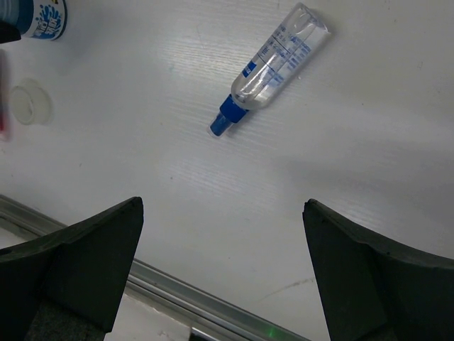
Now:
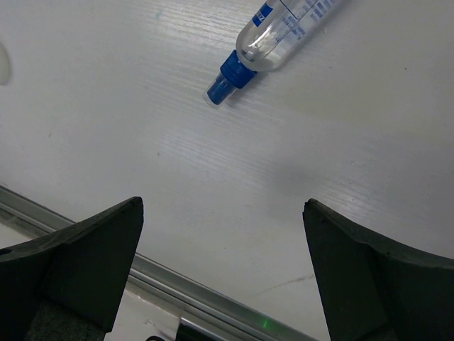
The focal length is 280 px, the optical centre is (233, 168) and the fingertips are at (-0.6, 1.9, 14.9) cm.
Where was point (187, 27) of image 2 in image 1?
[193, 77]
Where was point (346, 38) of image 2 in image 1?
[316, 81]
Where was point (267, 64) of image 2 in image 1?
[256, 103]
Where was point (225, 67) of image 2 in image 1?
[223, 107]
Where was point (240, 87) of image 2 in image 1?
[236, 122]
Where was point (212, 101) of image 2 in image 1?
[214, 133]
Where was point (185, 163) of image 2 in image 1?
[194, 185]
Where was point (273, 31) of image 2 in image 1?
[259, 79]
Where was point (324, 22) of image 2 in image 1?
[297, 71]
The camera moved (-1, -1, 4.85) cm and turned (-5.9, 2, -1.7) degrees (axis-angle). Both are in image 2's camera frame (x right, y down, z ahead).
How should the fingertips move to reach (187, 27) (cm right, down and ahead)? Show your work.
Match in image 1: (193, 77)
Lens distortion: small, but the point shifts too little to triangulate reliably
Depth by eye ≈ 21.8 cm
Right of the camera = (x - centre x) · depth / focal length = (187 - 233) · 21.8 / 280 = -3.6 cm
Down from the camera = (y - centre y) · depth / focal length = (27 - 168) · 21.8 / 280 = -11.0 cm
From the fingertips = (right, down, depth) - fingertips = (-3.6, -11.0, 21.8) - (-0.6, 1.9, 14.9) = (-3.0, -12.9, 6.9) cm
If I closed now, would that point be between the fingertips? no
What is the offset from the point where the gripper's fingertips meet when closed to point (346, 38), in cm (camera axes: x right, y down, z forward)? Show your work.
Match in image 1: (316, 81)
Lens distortion: small
Without the rotation = (316, 81) rotated by (5.9, -2, 1.7) degrees = (311, 52)
Disparity in x = 311 - 346 = -35 px
Pixels from centre = 311 - 233 = 78 px
Depth = (focal length · move right - pixels from centre · move ahead) / disparity = (280 · (-1) - 78 · 4.85) / (-35) = (-280 - 378.3) / (-35) = -658.3 / (-35) = 18.8 cm
Right of the camera ≈ 7.7 cm
Down from the camera ≈ -8.9 cm
From the fingertips = (right, down, depth) - fingertips = (7.7, -8.9, 18.8) - (-0.6, 1.9, 14.9) = (8.3, -10.8, 3.9) cm
If I closed now, would that point be between the fingertips? no
